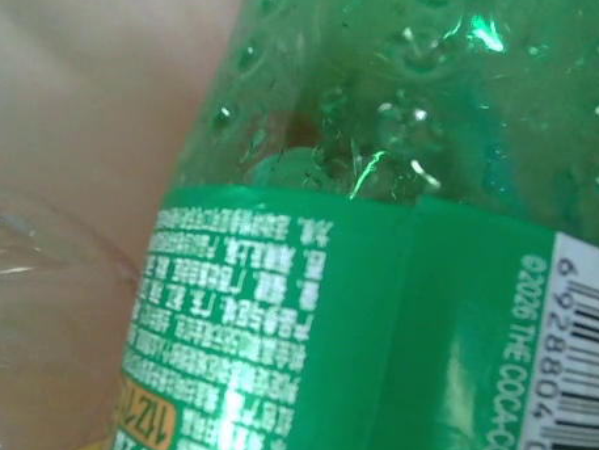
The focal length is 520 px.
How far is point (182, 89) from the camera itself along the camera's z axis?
315mm

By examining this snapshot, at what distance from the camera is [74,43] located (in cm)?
33.2

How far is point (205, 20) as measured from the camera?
0.317m

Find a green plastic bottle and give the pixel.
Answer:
[371, 336]

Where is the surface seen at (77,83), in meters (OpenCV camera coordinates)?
(-0.135, -0.086, 0.328)

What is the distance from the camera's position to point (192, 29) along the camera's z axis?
31.7 centimetres

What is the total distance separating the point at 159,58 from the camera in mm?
319

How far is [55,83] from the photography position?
33.1 cm

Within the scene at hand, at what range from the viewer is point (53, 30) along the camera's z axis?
33.5 cm

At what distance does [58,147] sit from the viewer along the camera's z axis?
32.3 cm
